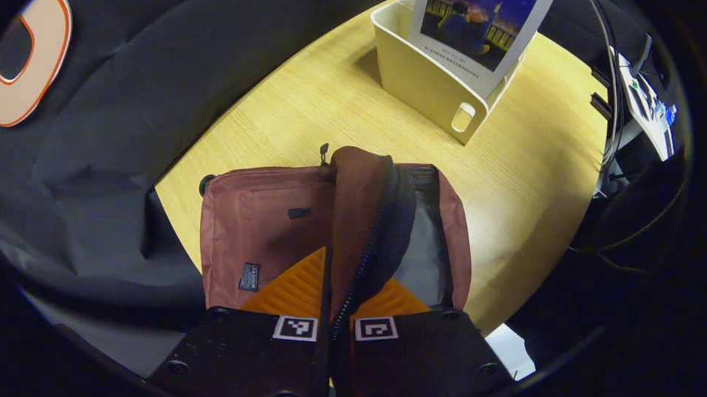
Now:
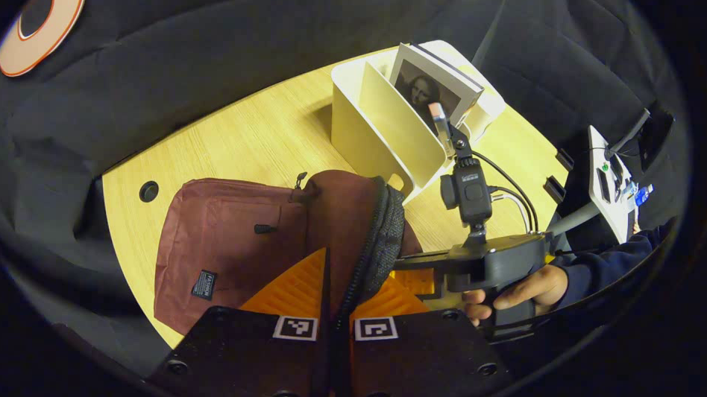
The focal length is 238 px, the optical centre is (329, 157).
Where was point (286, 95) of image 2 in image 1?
[320, 55]
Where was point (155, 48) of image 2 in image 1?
[174, 37]
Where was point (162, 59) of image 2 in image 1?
[185, 46]
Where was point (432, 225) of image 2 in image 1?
[505, 152]
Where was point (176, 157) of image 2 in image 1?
[227, 143]
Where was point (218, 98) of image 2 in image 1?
[254, 73]
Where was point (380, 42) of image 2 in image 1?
out of view
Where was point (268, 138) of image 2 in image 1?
[318, 99]
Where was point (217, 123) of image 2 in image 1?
[259, 99]
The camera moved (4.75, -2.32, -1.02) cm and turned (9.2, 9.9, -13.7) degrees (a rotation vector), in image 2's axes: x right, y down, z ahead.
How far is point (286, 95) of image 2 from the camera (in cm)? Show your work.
Same point in image 1: (320, 55)
Lens distortion: too large to triangulate
Estimated depth ~ 56.3 cm
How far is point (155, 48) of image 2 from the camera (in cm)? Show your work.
Same point in image 1: (174, 37)
Lens distortion: too large to triangulate
Estimated depth ~ 25.5 cm
